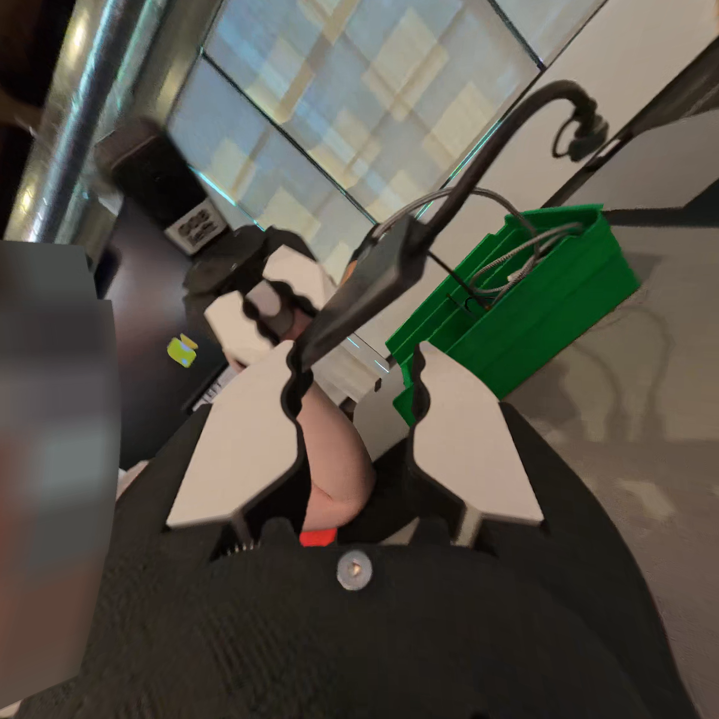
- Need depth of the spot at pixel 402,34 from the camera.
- Somewhere near 216.3 cm.
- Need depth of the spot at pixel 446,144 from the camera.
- Somewhere near 241.4 cm.
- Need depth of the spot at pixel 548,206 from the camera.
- Somewhere near 248.1 cm.
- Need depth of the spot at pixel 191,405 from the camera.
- Somewhere near 89.2 cm.
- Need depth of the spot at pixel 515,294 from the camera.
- Somewhere near 30.3 cm.
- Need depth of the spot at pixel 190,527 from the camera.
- Somewhere near 6.0 cm.
